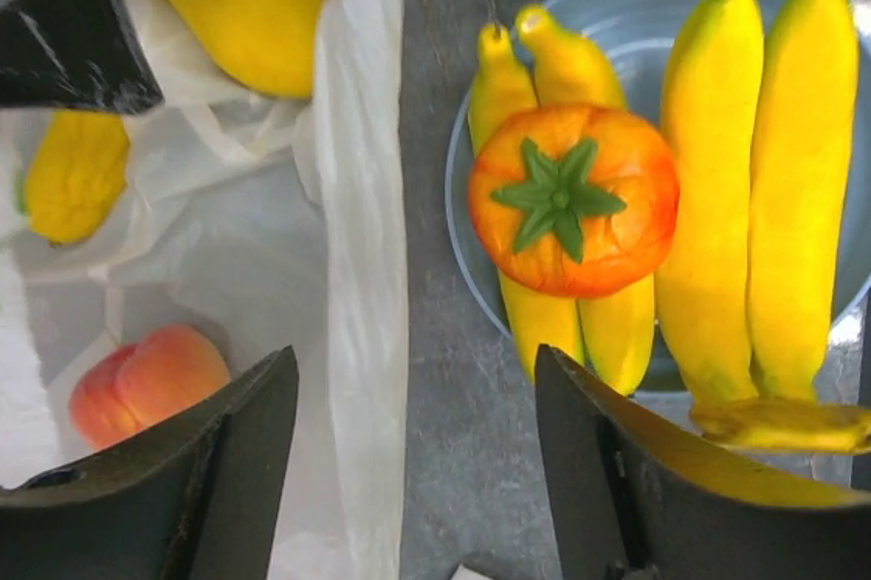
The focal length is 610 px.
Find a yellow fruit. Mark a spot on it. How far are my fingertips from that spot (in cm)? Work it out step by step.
Where the fingertips would meet: at (415, 360), depth ≈ 14.9 cm
Yellow fruit: at (805, 123), depth ≈ 22.3 cm
Forward = object depth - fingertip depth = 22.3 - 14.9 = 7.4 cm
Right of the fingertips ≈ 14.3 cm
Down from the fingertips ≈ -7.8 cm
Distance = sqrt(forward^2 + right^2 + down^2) = sqrt(7.4^2 + 14.3^2 + (-7.8)^2) = 17.9 cm
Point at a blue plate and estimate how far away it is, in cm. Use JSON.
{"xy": [633, 3], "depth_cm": 27.2}
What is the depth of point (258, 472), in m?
0.114
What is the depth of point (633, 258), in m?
0.208
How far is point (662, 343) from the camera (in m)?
0.295
